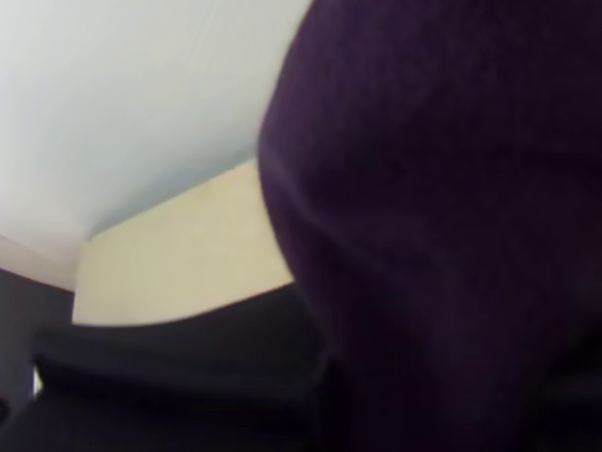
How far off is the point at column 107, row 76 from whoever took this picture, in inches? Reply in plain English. Depth: 22.9 inches.
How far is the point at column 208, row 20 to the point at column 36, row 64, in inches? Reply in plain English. 10.3 inches or so.
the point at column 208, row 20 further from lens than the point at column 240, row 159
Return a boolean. False
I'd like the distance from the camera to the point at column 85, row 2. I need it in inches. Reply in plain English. Roughly 18.3 inches from the viewpoint.
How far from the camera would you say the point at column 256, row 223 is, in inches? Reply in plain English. The camera is 22.9 inches from the point at column 256, row 223.
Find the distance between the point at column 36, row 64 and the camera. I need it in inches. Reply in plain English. 22.2 inches from the camera.
